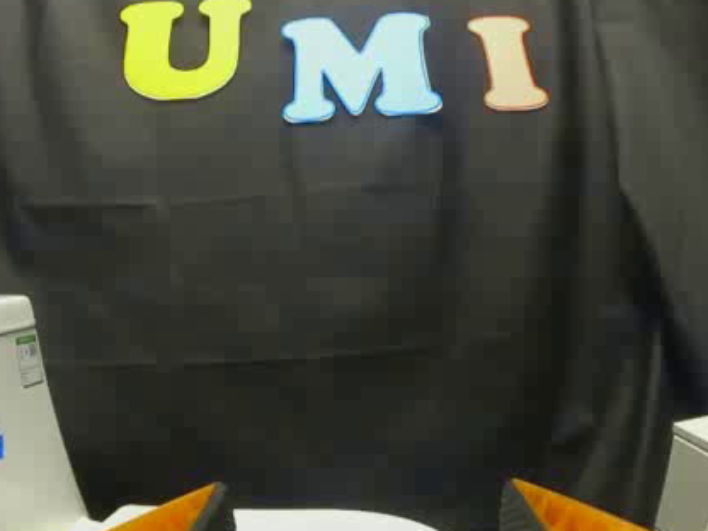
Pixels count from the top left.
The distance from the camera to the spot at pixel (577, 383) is 1.20 meters.
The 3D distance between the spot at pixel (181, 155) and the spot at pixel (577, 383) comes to 1.10 meters.
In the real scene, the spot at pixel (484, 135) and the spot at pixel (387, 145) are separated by 0.24 meters, point to point.
